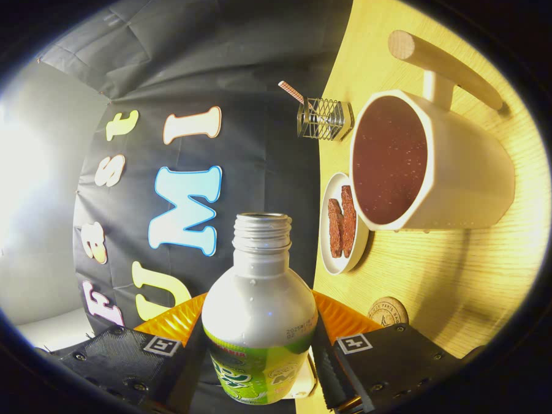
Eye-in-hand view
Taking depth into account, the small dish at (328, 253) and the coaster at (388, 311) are 196 millimetres apart.
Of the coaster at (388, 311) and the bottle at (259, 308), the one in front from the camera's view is the bottle.
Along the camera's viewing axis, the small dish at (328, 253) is 356 millimetres out.
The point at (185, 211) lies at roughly 637 millimetres from the camera.
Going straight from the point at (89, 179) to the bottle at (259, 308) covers 1174 millimetres.
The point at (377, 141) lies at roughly 105 millimetres from the camera.
